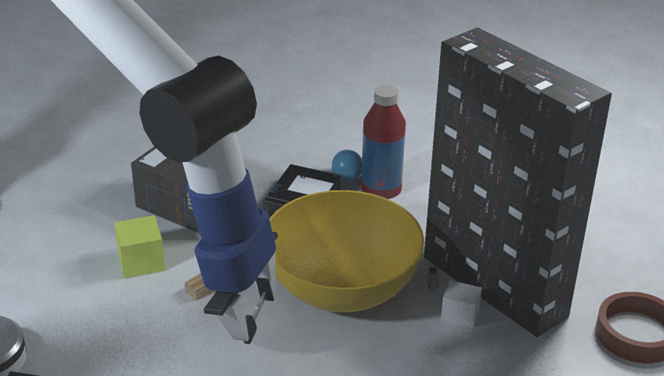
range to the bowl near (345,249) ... 1.29 m
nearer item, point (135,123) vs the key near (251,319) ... the key near (251,319)
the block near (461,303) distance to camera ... 1.18 m
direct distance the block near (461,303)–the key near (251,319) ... 0.28 m
